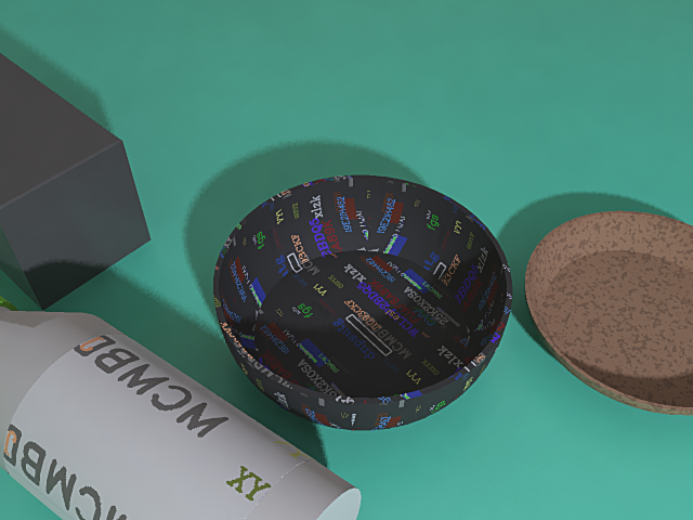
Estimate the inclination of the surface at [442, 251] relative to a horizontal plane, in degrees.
65°
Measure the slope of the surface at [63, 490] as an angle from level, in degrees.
59°
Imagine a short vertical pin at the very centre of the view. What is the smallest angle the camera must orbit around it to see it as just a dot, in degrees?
42°
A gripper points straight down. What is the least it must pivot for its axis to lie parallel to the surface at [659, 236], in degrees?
36°
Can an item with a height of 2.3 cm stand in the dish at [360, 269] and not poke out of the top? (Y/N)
Y
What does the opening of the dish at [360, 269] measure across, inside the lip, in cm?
10.6 cm
